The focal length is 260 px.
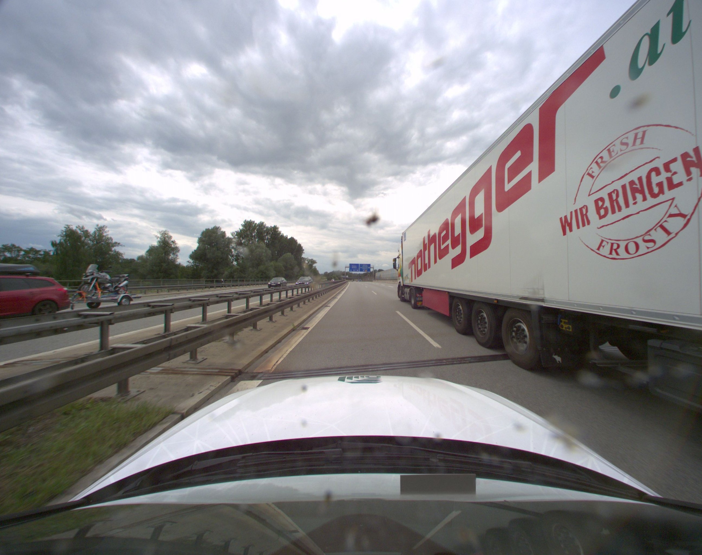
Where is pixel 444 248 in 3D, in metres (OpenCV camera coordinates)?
(2.59, -0.81, 7.69)

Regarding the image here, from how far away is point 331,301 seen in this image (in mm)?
18182

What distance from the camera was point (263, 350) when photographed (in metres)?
5.37

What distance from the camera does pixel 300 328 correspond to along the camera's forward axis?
838 centimetres

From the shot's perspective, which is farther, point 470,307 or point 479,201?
point 470,307

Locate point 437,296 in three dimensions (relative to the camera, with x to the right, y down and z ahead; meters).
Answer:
(2.70, 0.69, 8.72)

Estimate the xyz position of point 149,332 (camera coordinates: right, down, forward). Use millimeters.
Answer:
(-4608, 1251, 5874)

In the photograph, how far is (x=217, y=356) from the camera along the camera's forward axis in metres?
4.85

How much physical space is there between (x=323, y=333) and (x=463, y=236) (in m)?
4.47

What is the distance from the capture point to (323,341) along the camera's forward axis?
6.45 meters

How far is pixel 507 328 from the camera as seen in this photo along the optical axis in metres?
4.80

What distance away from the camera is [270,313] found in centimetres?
728

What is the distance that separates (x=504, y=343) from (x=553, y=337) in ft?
4.26

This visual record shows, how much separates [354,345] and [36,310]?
10.6 metres

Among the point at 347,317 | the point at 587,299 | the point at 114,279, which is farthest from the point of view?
the point at 114,279

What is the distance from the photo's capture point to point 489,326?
215 inches

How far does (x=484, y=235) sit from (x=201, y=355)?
5.84m

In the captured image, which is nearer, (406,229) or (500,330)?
(500,330)

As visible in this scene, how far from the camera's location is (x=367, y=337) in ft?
22.6

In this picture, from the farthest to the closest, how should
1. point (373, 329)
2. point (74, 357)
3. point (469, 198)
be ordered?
point (373, 329)
point (469, 198)
point (74, 357)

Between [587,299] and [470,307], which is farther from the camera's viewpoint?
[470,307]

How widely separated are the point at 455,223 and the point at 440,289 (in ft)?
7.15

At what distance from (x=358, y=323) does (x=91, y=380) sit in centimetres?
707
